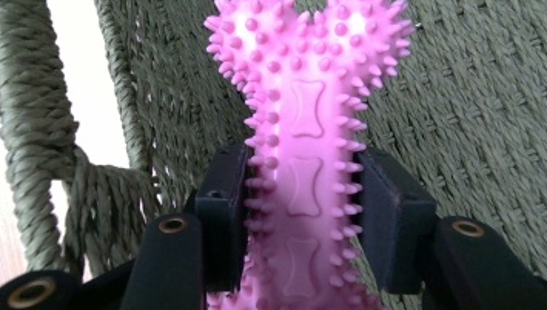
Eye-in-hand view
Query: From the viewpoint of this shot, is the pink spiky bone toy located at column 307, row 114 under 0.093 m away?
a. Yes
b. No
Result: a
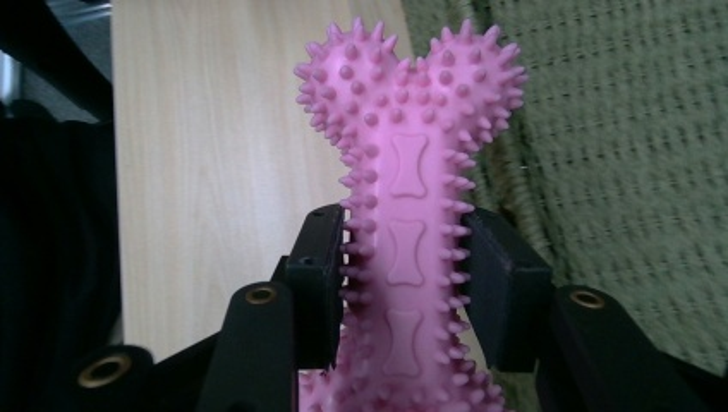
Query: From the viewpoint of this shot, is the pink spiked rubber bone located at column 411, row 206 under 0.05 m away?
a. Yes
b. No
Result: b
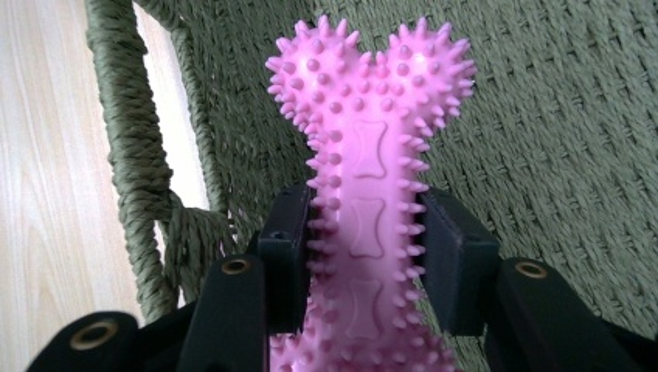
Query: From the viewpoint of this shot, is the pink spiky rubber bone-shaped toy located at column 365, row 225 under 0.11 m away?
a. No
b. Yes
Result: b
